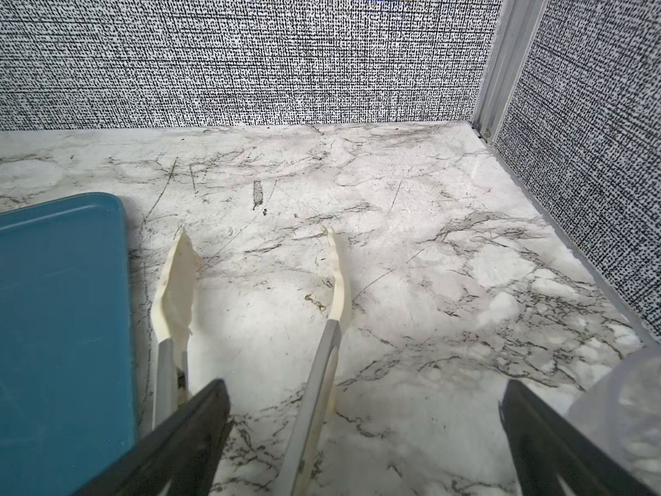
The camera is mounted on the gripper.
- How far apart sideways are the gripper tips and the blue tray at pixel [58, 376], and in what direction? (in mm) A rough figure will do. Return JSON. Count right as positive.
- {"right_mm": -166}
- How far ahead of the fingertips, along the approach axis, is the blue tray at pixel [58, 376]? (in mm) A rough figure will do. Return JSON.
- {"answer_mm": 43}
